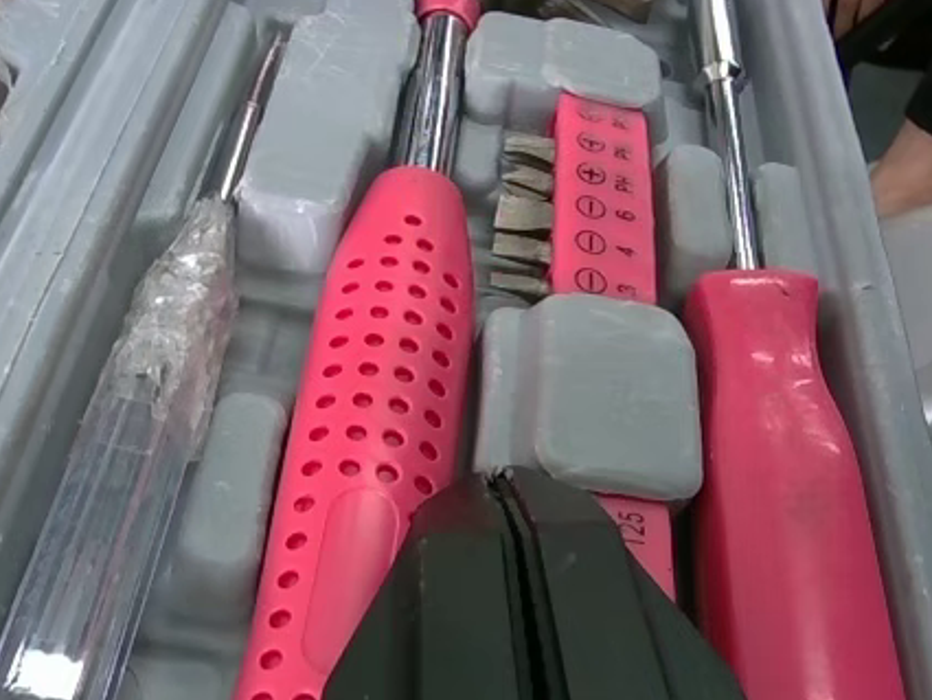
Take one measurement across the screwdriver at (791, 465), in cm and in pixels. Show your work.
Real size ≈ 1.9 cm
Endpoints: (704, 484), (854, 453)
Size in pixels = √((854 − 704)² + (484 − 453)²) = 153 px
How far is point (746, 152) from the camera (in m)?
0.144
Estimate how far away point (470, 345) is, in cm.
11.4
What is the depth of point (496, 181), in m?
0.134
